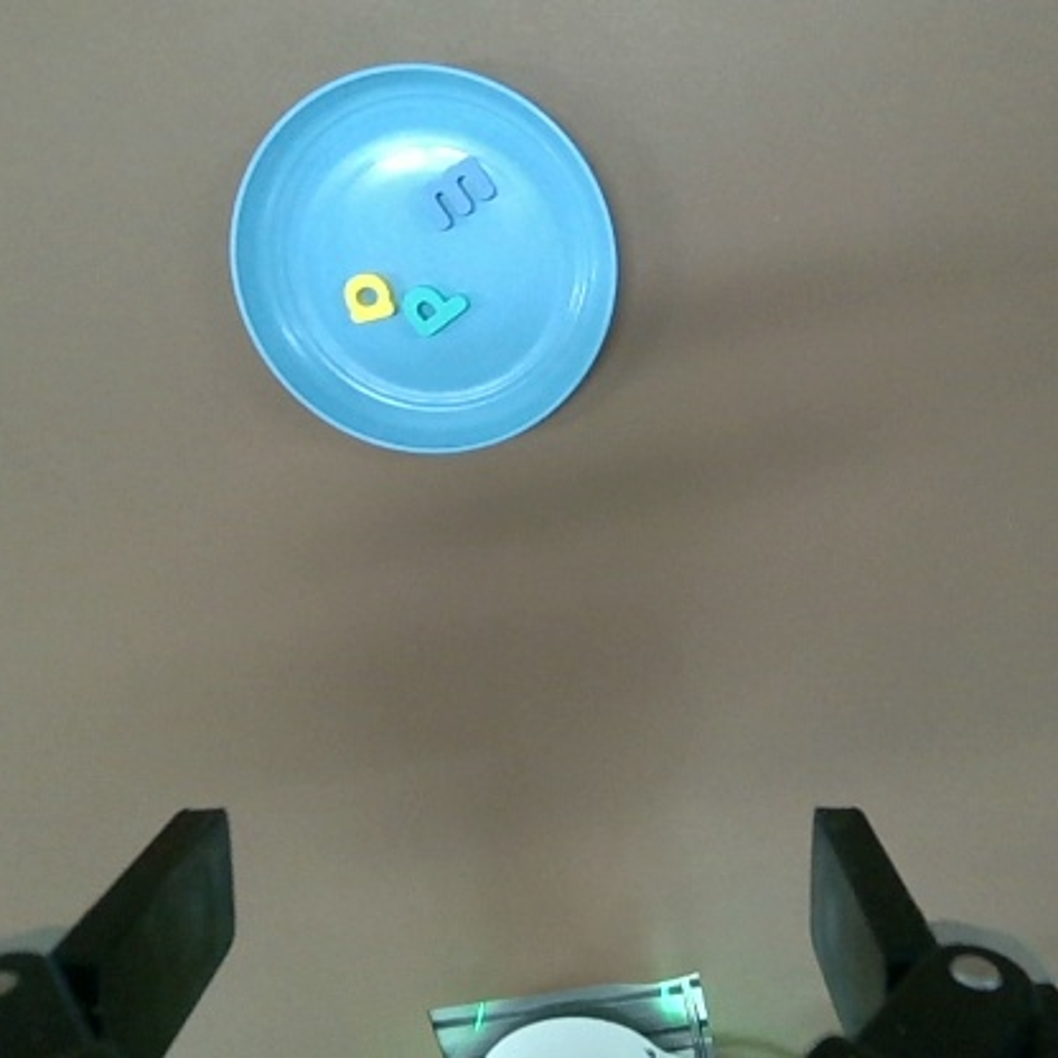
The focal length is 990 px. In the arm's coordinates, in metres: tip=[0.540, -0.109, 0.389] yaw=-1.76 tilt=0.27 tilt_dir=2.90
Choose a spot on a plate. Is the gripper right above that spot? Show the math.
Plate: pixel (423, 260)
Where the gripper would land: (577, 324)
Offset right in the picture ≈ -0.081 m
Offset up in the picture ≈ 0.032 m
Picture right, in the arm's axes = (cos(yaw), sin(yaw)) = (cos(-1.76), sin(-1.76)) = (-0.188, -0.982)
Picture up, in the arm's axes = (-sin(yaw), cos(yaw)) = (0.982, -0.188)
Move = offset right · picture right + offset up · picture up = -0.081 · (-0.188, -0.982) + 0.032 · (0.982, -0.188) = (0.047, 0.074) m
Goal = tip + move = (0.540, -0.109) + (0.047, 0.074) = (0.587, -0.035) m
Distance to move = √(0.047² + 0.074²) = 0.088 m
Lined up (within 0.02 m)? 0.088 ≥ 0.02, so no
